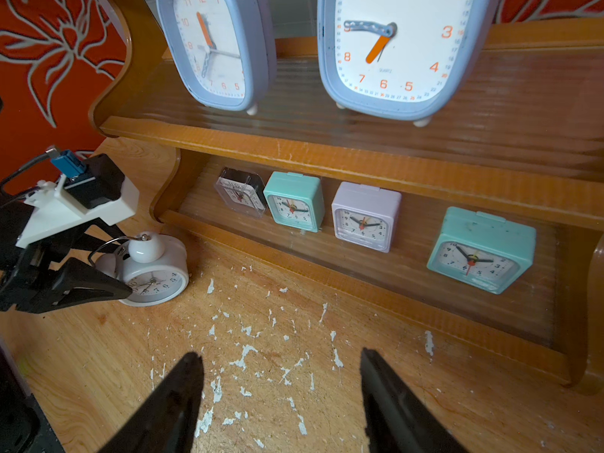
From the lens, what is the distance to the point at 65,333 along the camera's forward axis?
34.8 cm

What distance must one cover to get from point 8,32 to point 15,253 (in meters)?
0.51

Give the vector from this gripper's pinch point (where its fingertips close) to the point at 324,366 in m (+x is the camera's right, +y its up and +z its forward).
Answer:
(0.030, -0.086, 0.171)

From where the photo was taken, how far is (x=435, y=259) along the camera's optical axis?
0.823 feet

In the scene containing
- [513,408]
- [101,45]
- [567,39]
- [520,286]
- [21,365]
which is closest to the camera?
[567,39]

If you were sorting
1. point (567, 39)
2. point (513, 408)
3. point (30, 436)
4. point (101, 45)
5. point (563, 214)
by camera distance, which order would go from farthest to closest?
1. point (101, 45)
2. point (30, 436)
3. point (513, 408)
4. point (567, 39)
5. point (563, 214)

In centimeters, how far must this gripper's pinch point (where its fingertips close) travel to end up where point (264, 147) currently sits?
15.0

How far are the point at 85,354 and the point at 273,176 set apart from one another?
34.6 cm

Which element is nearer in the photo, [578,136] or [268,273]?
[578,136]

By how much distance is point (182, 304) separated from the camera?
33.1 cm

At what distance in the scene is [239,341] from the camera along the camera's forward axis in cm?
29.4

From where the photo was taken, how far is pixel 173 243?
315 millimetres

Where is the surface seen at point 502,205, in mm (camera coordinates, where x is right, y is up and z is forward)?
(104, 11, 142)

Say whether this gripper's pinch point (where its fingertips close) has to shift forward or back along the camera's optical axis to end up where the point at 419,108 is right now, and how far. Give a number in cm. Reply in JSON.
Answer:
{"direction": "forward", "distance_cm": 7.0}

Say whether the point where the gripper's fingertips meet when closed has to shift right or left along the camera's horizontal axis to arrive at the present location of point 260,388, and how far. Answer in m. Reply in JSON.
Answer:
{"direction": "left", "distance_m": 0.037}

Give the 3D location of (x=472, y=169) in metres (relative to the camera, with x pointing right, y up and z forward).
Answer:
(0.095, 0.030, 0.151)

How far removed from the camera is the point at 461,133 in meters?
0.17

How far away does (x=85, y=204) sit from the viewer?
215 millimetres

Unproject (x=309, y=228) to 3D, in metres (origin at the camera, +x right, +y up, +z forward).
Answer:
(0.008, -0.002, 0.316)

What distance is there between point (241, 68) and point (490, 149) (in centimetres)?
18.0

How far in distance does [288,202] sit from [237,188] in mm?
74

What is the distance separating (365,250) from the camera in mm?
314

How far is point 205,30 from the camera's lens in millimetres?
191

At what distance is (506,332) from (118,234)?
40.4cm

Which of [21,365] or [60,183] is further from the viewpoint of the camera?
[21,365]

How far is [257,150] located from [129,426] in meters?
0.17

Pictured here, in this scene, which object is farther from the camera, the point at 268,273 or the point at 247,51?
the point at 268,273
